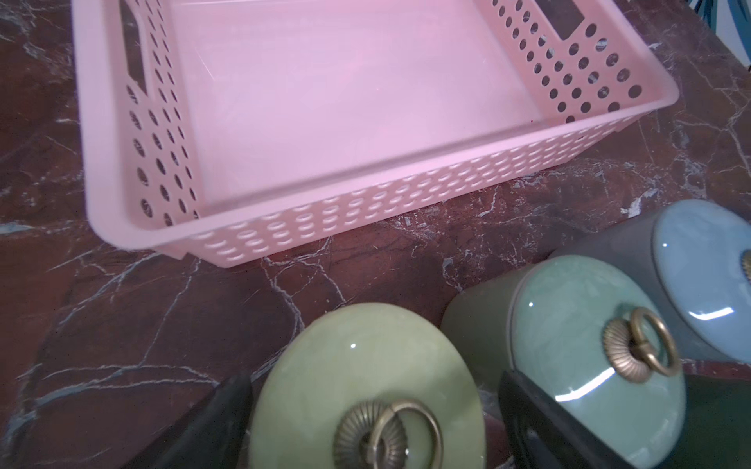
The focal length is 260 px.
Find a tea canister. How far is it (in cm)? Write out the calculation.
Location: (357, 357)
Opposite edges: (263, 385), (475, 385)
Apparent size = 475 − 263 = 212 px
Real size ≈ 7.1 cm
Distance = focal length × real size ÷ apparent size = 260 × 7.1 ÷ 212 = 8.7 cm
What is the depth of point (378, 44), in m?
0.259
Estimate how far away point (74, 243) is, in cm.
16.6
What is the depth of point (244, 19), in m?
0.240
